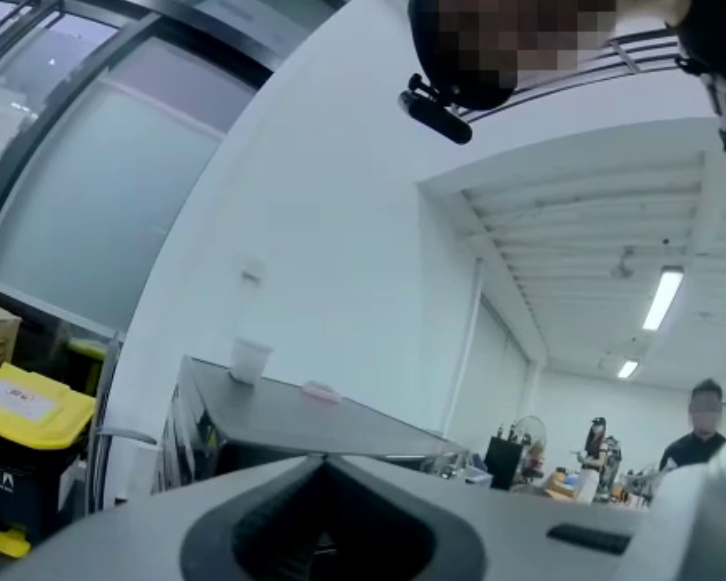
Point (336,107) and point (292,343) differ in depth, and the closer of them is point (292,343).
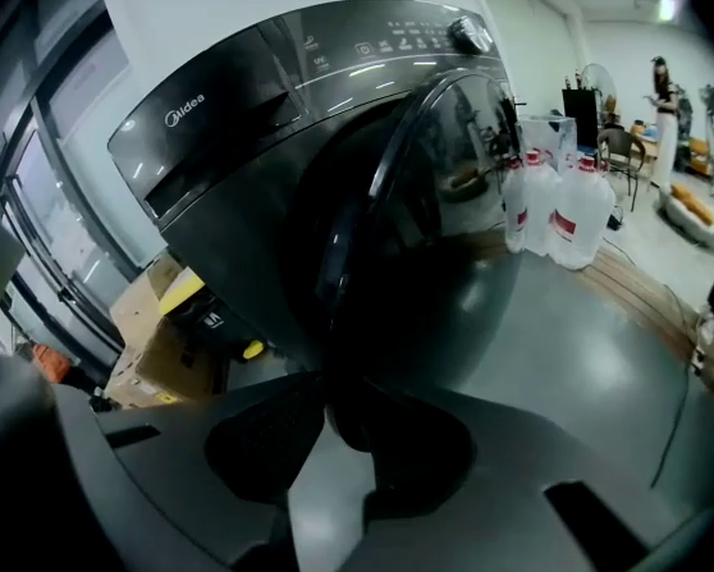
Point (206,344) and point (193,303) differ in depth, and the closer of them is point (193,303).
